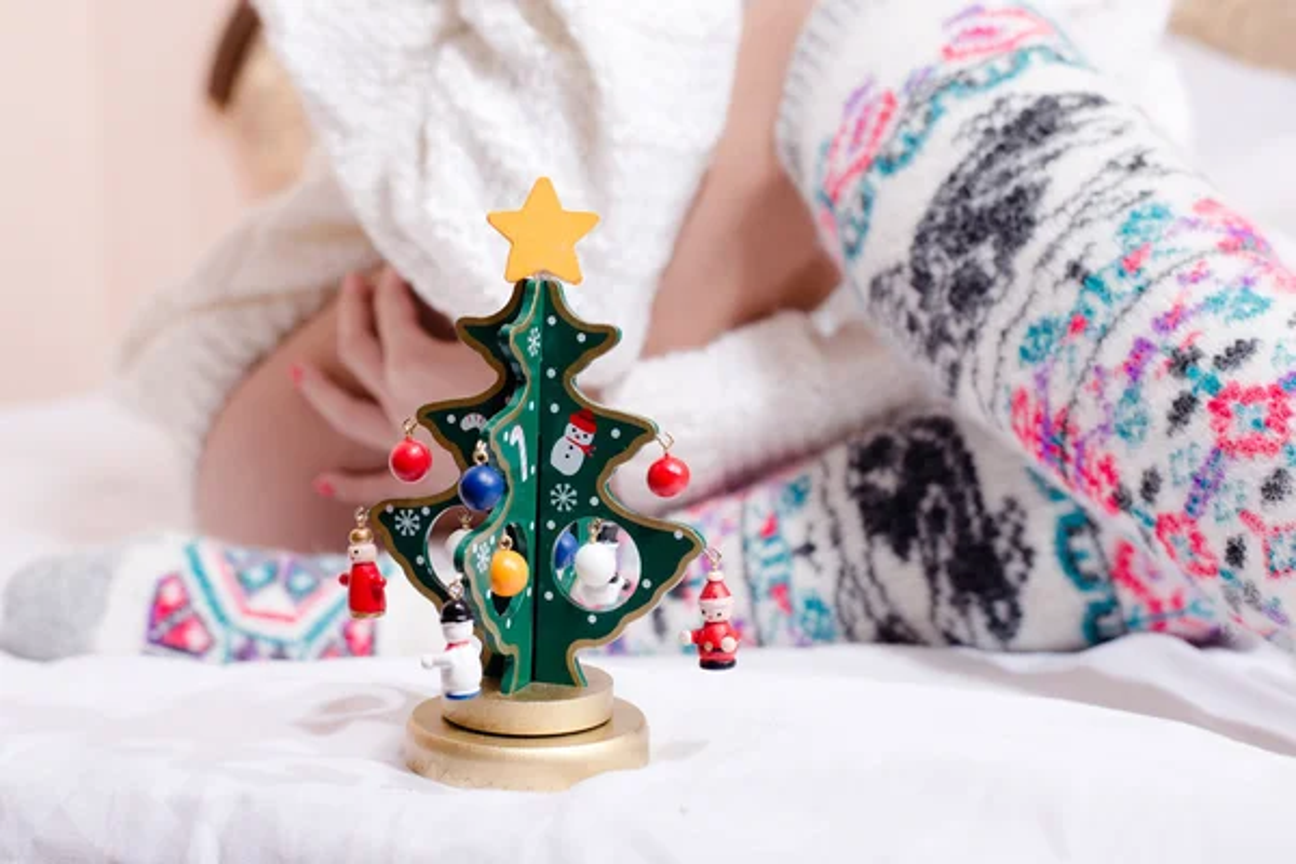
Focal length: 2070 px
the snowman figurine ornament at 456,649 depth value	0.573 m.
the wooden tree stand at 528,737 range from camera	0.579 m.
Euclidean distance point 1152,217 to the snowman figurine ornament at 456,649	0.280 m.
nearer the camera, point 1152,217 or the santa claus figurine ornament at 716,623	The santa claus figurine ornament at 716,623.
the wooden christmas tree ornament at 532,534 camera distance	0.599 m.
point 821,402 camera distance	0.897 m.
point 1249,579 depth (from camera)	0.633 m.
